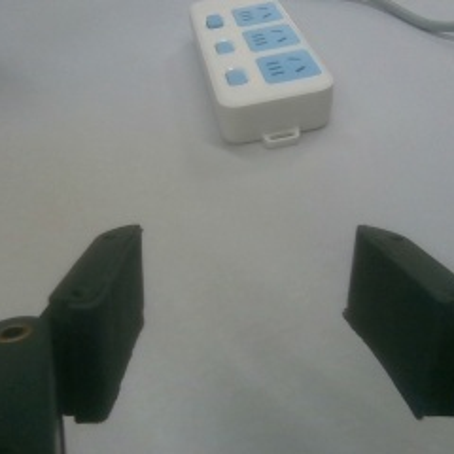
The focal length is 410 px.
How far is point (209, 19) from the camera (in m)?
0.32
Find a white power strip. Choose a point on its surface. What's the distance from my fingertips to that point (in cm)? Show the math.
Where the fingertips would meet: at (243, 250), depth ≈ 11.2 cm
White power strip: at (271, 82), depth ≈ 24.8 cm
Ahead = object depth - fingertip depth = 24.8 - 11.2 = 13.6 cm
Right of the fingertips ≈ 2.8 cm
Down from the fingertips ≈ -9.4 cm
Total distance = sqrt(ahead^2 + right^2 + down^2) = sqrt(13.6^2 + 2.8^2 + (-9.4)^2) = 16.8 cm
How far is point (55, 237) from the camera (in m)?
0.23
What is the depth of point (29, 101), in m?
0.33
